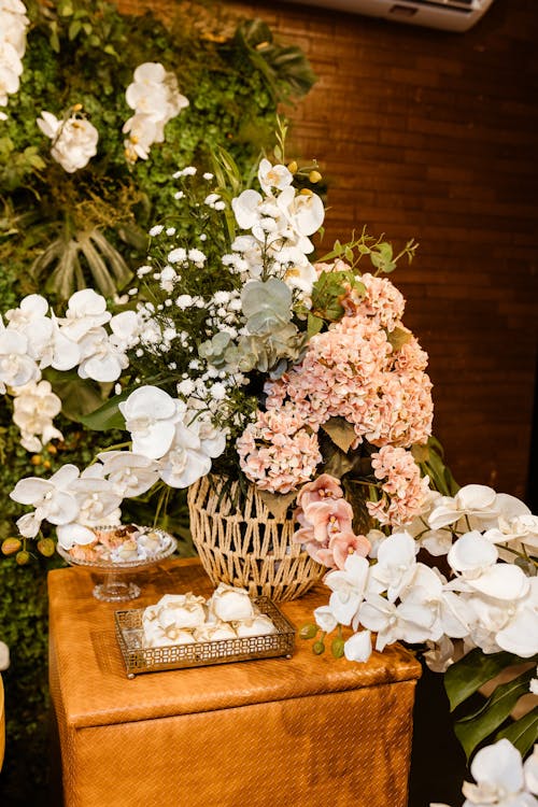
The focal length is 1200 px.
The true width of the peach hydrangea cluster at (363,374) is 0.21 m.
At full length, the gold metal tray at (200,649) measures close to 0.24 m.
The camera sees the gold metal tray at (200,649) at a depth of 1.63 m.
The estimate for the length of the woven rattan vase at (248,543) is 0.22 m.
